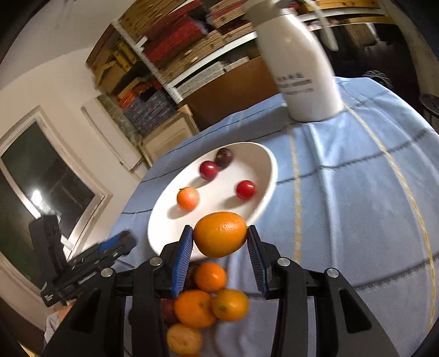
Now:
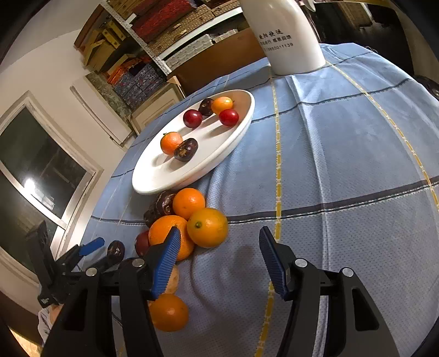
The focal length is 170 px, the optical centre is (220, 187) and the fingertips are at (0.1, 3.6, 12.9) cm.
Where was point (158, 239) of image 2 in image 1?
[184, 314]
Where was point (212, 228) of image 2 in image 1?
[236, 311]
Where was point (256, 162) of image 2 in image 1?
[275, 237]
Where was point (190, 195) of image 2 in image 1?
[212, 272]
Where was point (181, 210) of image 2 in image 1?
[204, 286]
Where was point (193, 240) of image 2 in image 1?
[216, 315]
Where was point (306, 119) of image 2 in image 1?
[326, 189]
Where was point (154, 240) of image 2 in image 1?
[181, 315]
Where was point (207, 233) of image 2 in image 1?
[230, 314]
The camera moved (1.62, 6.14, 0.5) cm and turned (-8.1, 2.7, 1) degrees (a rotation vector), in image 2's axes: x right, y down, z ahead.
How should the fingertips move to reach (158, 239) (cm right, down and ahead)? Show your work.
In image 1: (184, 314)
Lens distortion: too large to triangulate
Depth by eye: about 14.4 cm
Right of the camera: about -5.8 cm
Down from the camera: about 4.8 cm
Offset = (right, down, depth) - fingertips = (-5.8, 4.8, 14.4) - (0.1, 3.6, 12.9) = (-5.9, 1.2, 1.5) cm
If I closed now, would that point be between the fingertips? no
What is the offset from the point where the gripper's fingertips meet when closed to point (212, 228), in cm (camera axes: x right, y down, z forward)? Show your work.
In image 1: (236, 311)
Lens distortion: too large to triangulate
Depth by eye: about 13.6 cm
Right of the camera = (x - centre x) * depth / focal length = (212 - 220) * 13.6 / 170 = -0.6 cm
Down from the camera = (y - centre y) * depth / focal length = (228 - 187) * 13.6 / 170 = 3.3 cm
Offset = (right, down, depth) - fingertips = (-0.6, 3.3, 13.6) - (0.1, 3.6, 12.9) = (-0.7, -0.3, 0.7) cm
If I closed now, would that point be between the fingertips? maybe
